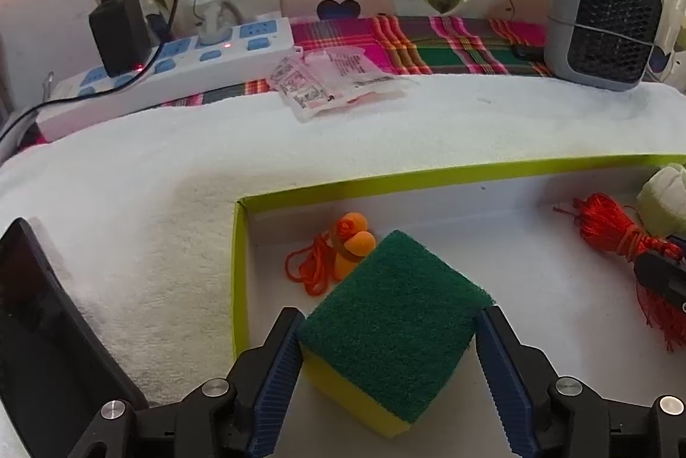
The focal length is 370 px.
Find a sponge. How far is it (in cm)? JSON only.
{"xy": [388, 337], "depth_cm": 10.8}
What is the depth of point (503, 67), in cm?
31.7
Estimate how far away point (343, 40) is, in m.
0.327
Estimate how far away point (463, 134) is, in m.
0.233
